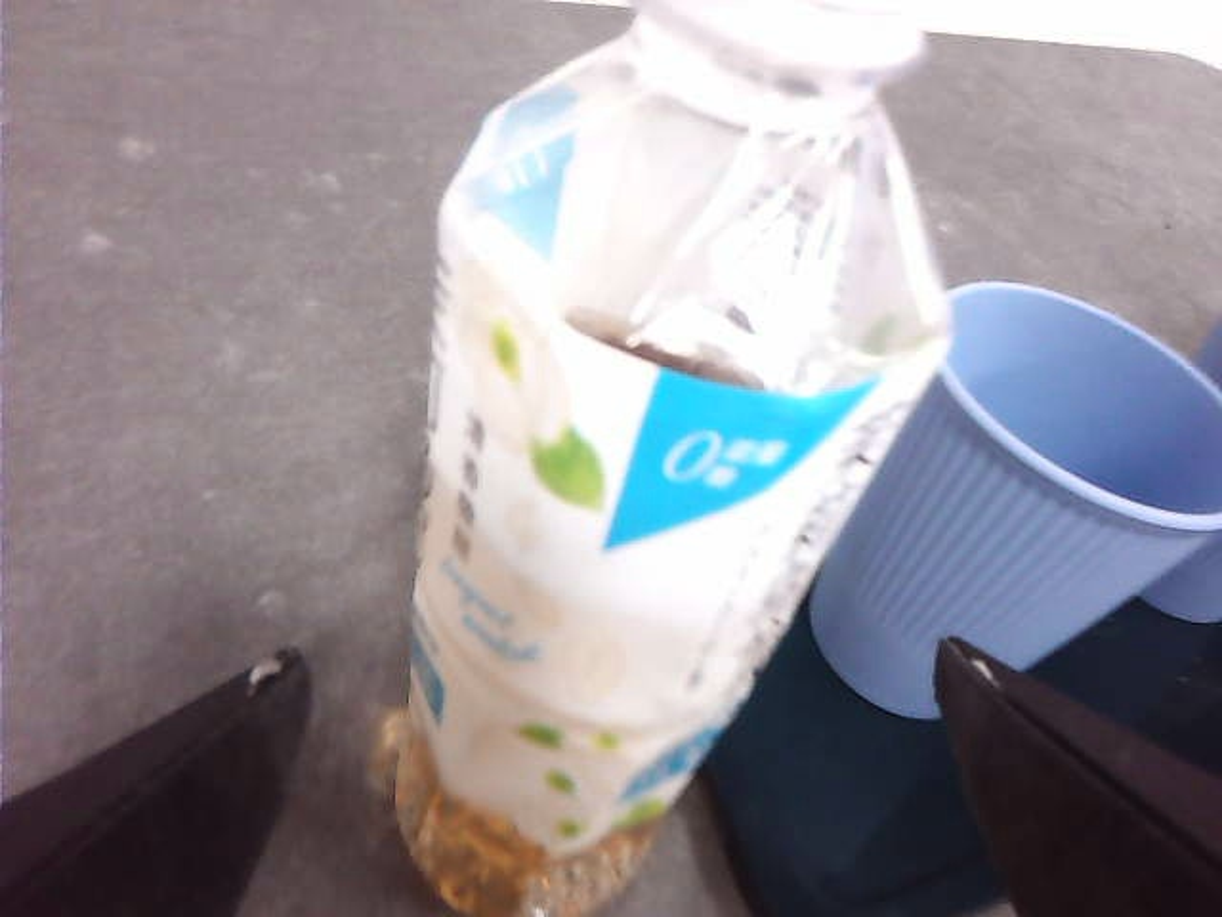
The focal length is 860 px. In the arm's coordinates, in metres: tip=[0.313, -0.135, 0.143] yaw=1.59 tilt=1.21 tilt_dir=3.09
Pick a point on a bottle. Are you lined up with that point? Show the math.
Bottle: pixel (631, 480)
Going straight down, the gripper lands at: (632, 668)
Error right in the picture ≈ -0.007 m
Error up in the picture ≈ -0.002 m
Picture right, in the arm's axes = (cos(yaw), sin(yaw)) = (cos(1.59), sin(1.59)) = (-0.019, 1.000)
Picture up, in the arm's axes = (-sin(yaw), cos(yaw)) = (-1.000, -0.019)
Move = error right × picture right + error up × picture up = -0.007 × (-0.019, 1.000) + (-0.002) × (-1.000, -0.019) = (0.002, -0.007) m
New position = tip + move = (0.313, -0.135) + (0.002, -0.007) = (0.315, -0.142) m
Length of the move = √(0.002² + (-0.007)²) = 0.007 m
Lined up (within 0.02 m)? 0.007 < 0.02, so yes
